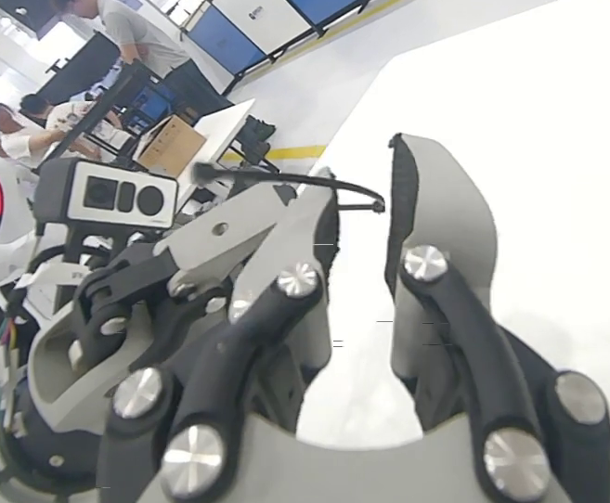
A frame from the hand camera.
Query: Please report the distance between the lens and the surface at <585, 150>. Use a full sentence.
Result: The surface at <585, 150> appears at a camera distance of 28.1 cm.
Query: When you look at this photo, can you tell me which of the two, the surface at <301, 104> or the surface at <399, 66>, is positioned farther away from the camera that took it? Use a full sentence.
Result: Given the surface at <301, 104> and the surface at <399, 66>, the farther one from the lens is the surface at <301, 104>.
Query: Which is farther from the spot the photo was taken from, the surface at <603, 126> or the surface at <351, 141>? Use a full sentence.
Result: Comparing the surface at <351, 141> and the surface at <603, 126>, the more distant object is the surface at <351, 141>.
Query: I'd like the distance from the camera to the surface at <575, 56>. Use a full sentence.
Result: The camera is separated from the surface at <575, 56> by 33.2 cm.
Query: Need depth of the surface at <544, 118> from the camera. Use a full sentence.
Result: In this image, the depth of the surface at <544, 118> is roughly 32.8 cm.
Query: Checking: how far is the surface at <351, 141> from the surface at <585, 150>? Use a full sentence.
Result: As the crow flies, the surface at <351, 141> to the surface at <585, 150> is 36.5 cm.
